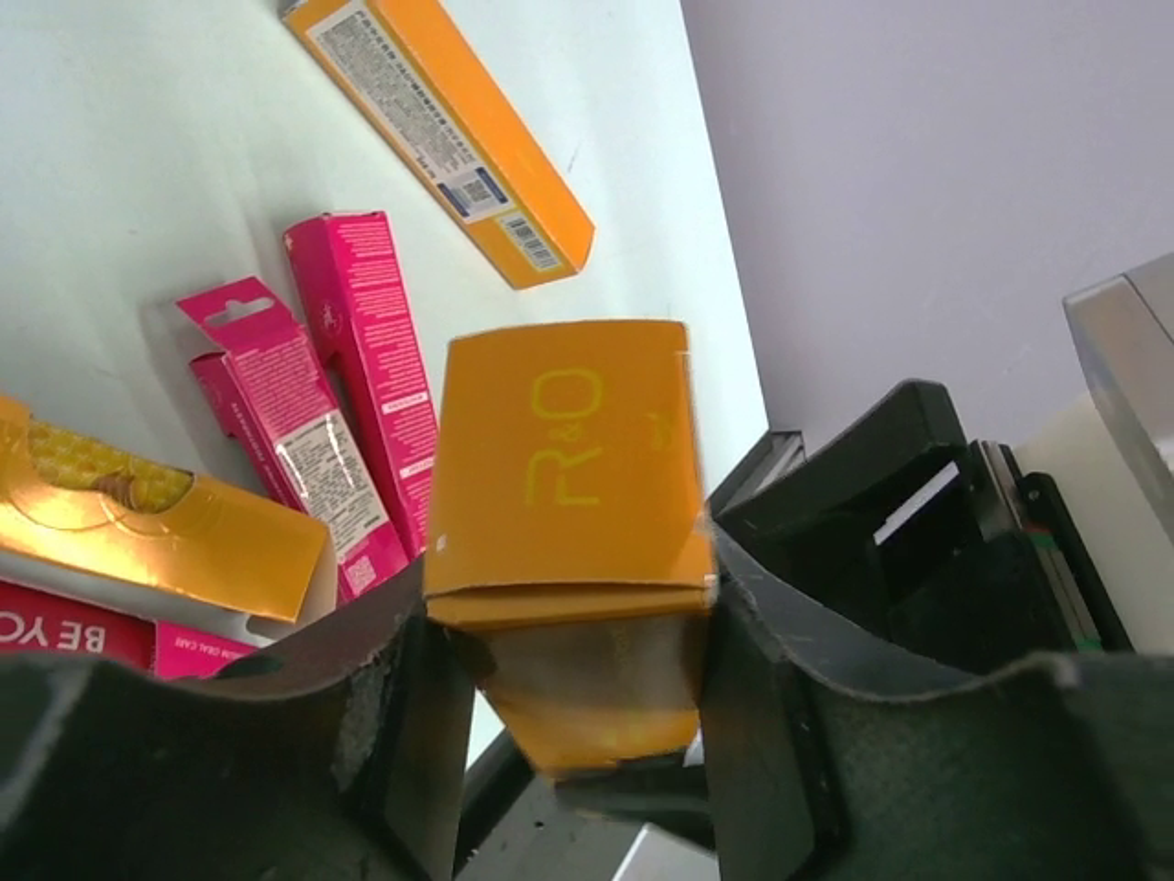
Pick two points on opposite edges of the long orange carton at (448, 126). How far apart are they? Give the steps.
Actual size ≈ 6.2 cm
Opposite edges: (406, 163), (498, 84)
Size in pixels = √((498 − 406)² + (163 − 84)²) = 121 px
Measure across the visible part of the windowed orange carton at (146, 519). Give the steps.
Actual size ≈ 3.7 cm
Opposite edges: (122, 581), (167, 466)
Size in pixels = √((167 − 122)² + (581 − 466)²) = 123 px
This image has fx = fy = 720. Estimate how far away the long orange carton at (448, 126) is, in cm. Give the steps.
Distance from the camera = focal length × actual size / size in pixels = 720 × 6.2 / 121 = 36.9 cm
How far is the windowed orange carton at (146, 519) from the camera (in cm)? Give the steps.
Distance from the camera = focal length × actual size / size in pixels = 720 × 3.7 / 123 = 21.7 cm
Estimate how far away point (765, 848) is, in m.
0.080
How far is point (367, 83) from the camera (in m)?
0.339
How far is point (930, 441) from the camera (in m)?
0.164
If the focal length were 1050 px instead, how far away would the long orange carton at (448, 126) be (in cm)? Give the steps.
Distance from the camera = focal length × actual size / size in pixels = 1050 × 6.2 / 121 = 53.8 cm
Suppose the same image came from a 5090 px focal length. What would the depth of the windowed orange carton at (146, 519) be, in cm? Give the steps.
Distance from the camera = focal length × actual size / size in pixels = 5090 × 3.7 / 123 = 153.1 cm
